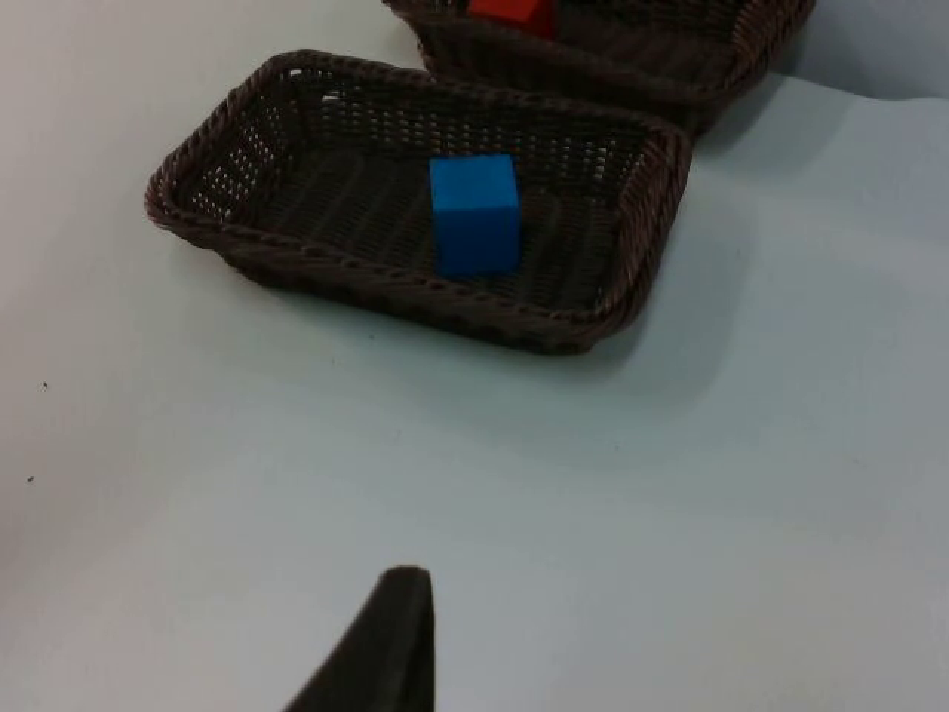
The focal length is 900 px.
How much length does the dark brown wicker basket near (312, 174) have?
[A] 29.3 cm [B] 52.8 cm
[A] 29.3 cm
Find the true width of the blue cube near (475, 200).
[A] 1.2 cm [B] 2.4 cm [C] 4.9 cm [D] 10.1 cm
[C] 4.9 cm
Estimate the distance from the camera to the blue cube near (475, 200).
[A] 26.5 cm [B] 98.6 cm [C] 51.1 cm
[C] 51.1 cm
